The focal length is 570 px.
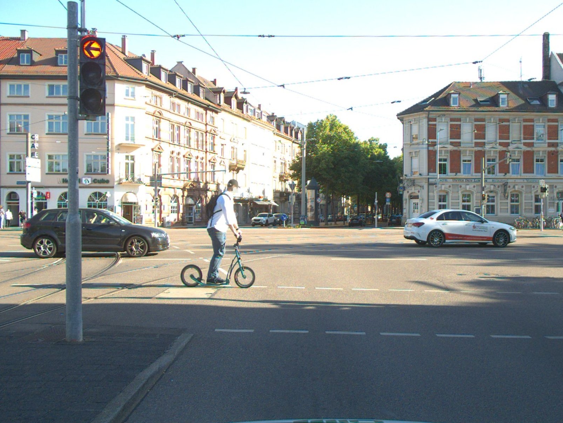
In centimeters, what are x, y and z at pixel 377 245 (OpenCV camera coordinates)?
(381, 128, 2239)

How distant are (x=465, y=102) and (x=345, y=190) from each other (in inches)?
978

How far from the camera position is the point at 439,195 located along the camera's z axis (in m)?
57.8

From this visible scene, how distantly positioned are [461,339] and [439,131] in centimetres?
5330

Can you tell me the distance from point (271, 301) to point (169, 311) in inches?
66.3

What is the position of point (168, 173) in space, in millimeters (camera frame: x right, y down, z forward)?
(-11479, -3672, 58456)

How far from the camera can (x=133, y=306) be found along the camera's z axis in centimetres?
834

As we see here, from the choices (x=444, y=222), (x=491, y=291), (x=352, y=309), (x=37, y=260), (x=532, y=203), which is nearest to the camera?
(x=352, y=309)

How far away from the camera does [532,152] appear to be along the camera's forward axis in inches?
2243

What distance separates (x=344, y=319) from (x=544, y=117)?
56620mm

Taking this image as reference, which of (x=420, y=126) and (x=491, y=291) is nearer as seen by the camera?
(x=491, y=291)

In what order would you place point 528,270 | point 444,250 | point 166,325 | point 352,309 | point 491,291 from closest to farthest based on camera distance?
point 166,325, point 352,309, point 491,291, point 528,270, point 444,250

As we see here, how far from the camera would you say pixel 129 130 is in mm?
58615

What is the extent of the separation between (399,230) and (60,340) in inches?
685

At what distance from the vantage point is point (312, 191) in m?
65.0

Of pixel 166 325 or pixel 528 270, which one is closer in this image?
pixel 166 325

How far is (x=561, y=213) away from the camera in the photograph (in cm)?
5580

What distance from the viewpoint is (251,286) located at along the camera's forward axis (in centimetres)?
1069

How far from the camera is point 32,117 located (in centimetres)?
5823

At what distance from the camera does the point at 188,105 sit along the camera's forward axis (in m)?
69.1

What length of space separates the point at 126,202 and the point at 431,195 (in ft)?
103

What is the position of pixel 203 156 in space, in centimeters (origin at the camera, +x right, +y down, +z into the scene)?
(-996, -672, 7320)

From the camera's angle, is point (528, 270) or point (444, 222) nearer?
point (528, 270)
